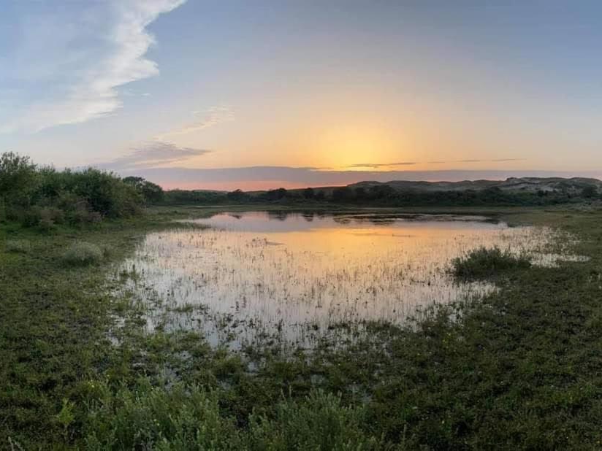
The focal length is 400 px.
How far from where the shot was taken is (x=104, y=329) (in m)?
11.1

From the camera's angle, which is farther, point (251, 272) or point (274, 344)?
point (251, 272)

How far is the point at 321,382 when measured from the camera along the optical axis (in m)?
7.77

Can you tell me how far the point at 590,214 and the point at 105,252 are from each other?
191 ft

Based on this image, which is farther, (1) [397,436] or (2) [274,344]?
(2) [274,344]

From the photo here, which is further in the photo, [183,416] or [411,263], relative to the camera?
[411,263]

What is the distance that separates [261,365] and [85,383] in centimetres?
324

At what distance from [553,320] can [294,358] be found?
732cm

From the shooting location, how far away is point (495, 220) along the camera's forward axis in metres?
49.6

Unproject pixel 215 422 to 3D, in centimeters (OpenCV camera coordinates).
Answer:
(-96, 226, 468)

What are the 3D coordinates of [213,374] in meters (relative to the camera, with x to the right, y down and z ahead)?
(-1.73, 3.00, 8.19)

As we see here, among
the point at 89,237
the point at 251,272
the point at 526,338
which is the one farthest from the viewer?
the point at 89,237

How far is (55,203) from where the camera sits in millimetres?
38480

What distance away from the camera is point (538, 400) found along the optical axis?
21.7 ft

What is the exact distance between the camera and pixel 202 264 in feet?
69.7

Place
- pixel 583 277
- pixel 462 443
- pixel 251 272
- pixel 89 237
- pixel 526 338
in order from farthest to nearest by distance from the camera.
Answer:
pixel 89 237
pixel 251 272
pixel 583 277
pixel 526 338
pixel 462 443

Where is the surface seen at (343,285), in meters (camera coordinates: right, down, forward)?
(1.71, 2.42, 15.95)

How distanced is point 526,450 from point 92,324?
10712 mm

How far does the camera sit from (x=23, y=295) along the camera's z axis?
13975mm

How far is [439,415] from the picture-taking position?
6375 millimetres

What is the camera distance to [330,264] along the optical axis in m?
20.6

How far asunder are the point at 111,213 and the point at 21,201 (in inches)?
428

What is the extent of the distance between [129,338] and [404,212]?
215ft
